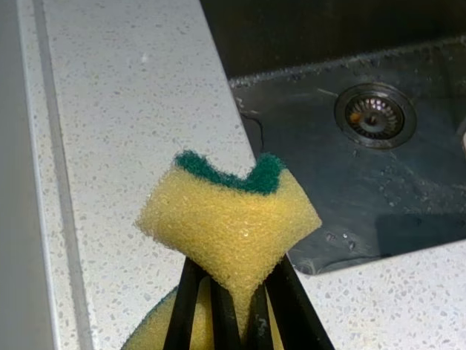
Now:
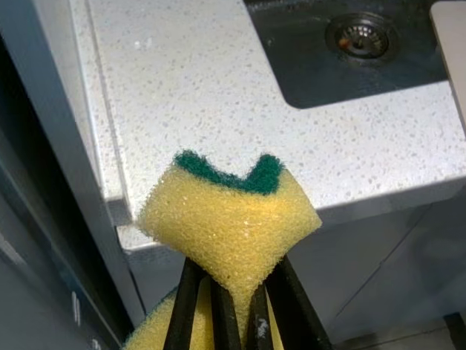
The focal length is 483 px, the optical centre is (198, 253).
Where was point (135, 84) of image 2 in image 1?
[111, 237]
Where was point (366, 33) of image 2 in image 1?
[379, 106]
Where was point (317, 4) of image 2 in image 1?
[325, 73]
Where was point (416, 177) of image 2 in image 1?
out of view
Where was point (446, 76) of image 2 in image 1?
out of view
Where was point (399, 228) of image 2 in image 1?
out of view
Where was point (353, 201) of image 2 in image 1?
out of view
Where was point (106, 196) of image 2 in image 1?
out of view
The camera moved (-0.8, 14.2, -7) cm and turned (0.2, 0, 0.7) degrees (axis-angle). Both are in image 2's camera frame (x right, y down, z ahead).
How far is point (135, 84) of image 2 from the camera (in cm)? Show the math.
Same point in image 1: (111, 237)
Lens distortion: small
Corrected for the turn = (111, 237) rotated by (-0.2, 0, -0.7) degrees = (111, 240)
Shift in y = 240 - 84 = 156 px
Pixels from centre = 240 - 253 = -13 px
Depth = (focal length * move down - pixels from centre * move ahead) / shift = (483 * 14.2 - (-13) * (-7)) / 156 = (6858.6 - 91) / 156 = 6767.6 / 156 = 43.4 cm
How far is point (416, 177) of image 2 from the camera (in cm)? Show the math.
Same point in image 1: out of view, so can't triangulate
Estimated depth: about 39.0 cm
